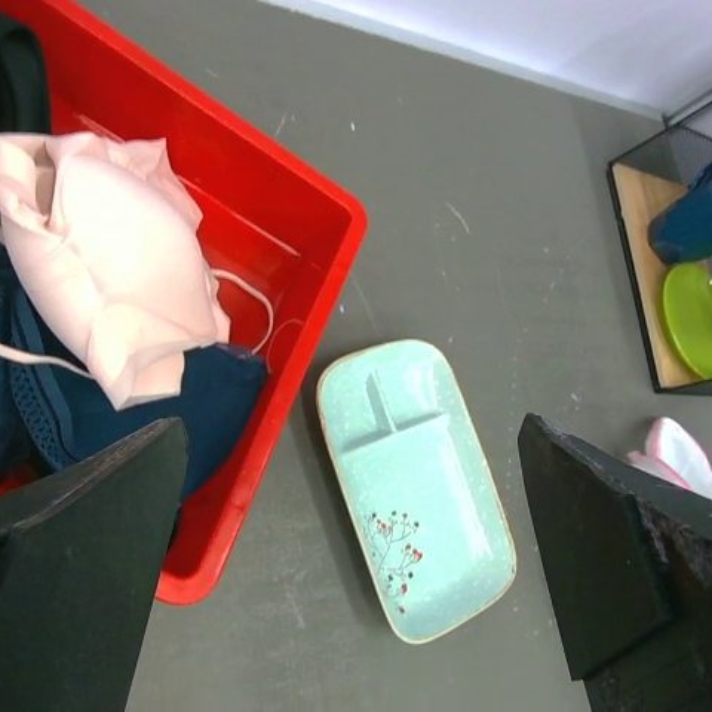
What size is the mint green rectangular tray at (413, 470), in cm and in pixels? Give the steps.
True span ≈ 22.0 cm
Edge pixels: (370, 349), (464, 621)
Span in the image = √((464 - 370)² + (621 - 349)²) = 288 px
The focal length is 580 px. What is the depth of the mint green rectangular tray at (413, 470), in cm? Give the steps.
Depth = focal length × true span / span in the image = 580 × 22.0 / 288 = 44.3 cm
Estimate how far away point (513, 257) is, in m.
0.61
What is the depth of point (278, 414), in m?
0.35
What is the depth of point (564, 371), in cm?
59.6
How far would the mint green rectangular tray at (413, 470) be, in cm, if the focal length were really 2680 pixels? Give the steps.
Depth = focal length × true span / span in the image = 2680 × 22.0 / 288 = 204.7 cm
